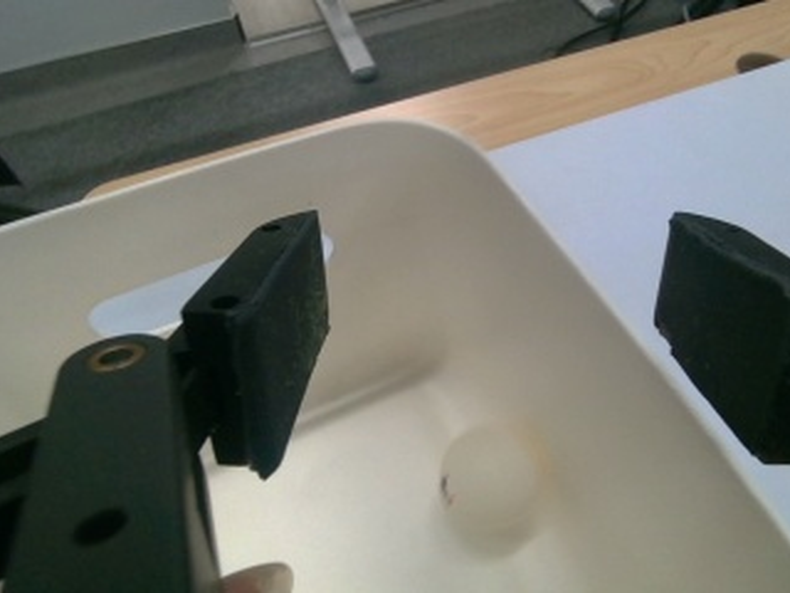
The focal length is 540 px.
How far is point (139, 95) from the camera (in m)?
1.443
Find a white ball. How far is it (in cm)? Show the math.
Pixel: (490, 485)
Endpoints: (491, 426), (491, 529)
Span in pixels = 529 − 426 = 103 px
Real span ≈ 4.5 cm
Depth = focal length × real span / span in pixels = 540 × 4.5 / 103 = 23.6 cm
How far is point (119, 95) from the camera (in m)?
1.441
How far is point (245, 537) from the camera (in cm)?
23.7
